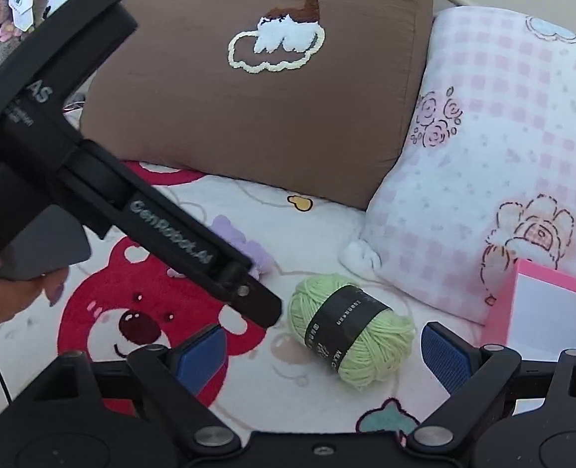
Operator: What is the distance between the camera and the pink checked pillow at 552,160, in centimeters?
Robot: 32.2 cm
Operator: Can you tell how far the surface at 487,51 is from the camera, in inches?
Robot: 13.6 in
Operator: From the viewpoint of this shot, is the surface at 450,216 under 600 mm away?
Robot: yes
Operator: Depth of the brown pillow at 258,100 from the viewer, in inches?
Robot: 19.1 in
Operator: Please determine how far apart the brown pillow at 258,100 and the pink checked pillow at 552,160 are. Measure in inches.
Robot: 14.9 in
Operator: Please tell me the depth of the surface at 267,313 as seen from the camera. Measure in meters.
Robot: 0.192 m
